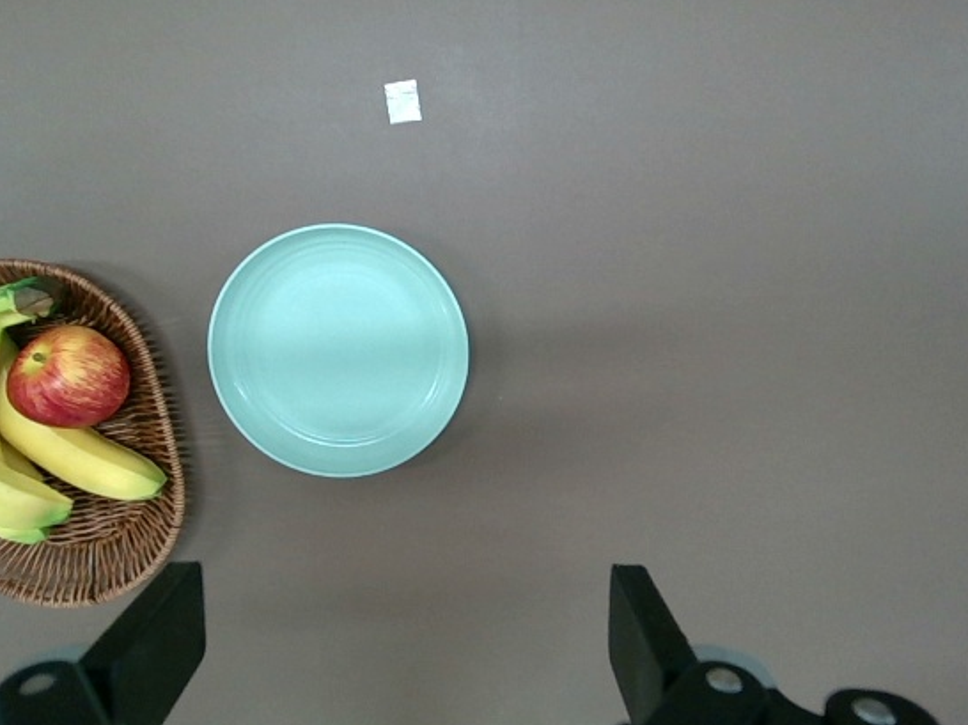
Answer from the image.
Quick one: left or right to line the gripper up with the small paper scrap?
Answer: left
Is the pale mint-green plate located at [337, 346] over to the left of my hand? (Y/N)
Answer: Y
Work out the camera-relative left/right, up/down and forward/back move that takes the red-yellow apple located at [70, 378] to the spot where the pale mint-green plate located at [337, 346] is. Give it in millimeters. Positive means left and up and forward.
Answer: [-174, +19, +73]
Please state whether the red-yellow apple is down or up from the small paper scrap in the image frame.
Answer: down
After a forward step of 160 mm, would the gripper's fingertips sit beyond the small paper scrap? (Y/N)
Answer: N
